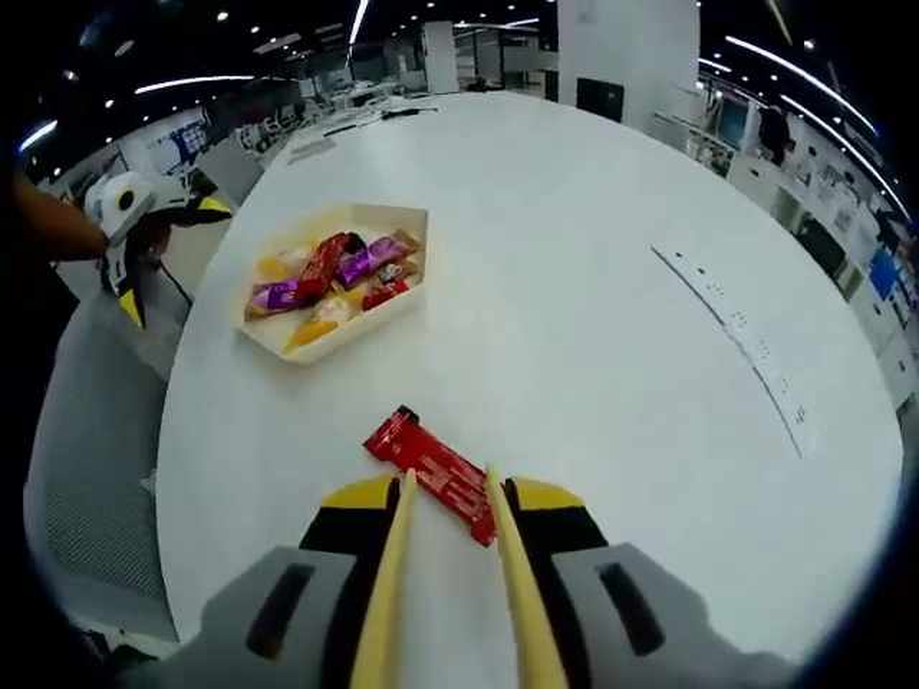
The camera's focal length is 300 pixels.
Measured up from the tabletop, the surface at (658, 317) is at 0.0 inches.
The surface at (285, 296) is 0.9 inches above the tabletop.
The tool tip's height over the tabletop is 1.7 inches.
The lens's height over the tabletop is 7.1 inches.
